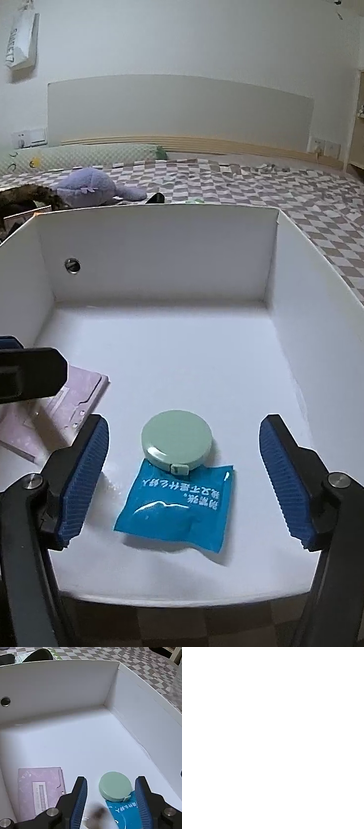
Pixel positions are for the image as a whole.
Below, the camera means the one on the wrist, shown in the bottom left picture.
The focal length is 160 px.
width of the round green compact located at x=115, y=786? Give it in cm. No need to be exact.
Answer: 5 centimetres.
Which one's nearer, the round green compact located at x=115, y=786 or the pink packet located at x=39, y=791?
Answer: The pink packet.
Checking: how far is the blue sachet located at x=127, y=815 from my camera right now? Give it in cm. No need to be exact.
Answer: 20 centimetres.
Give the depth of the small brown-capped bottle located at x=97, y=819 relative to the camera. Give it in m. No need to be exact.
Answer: 0.20 metres.
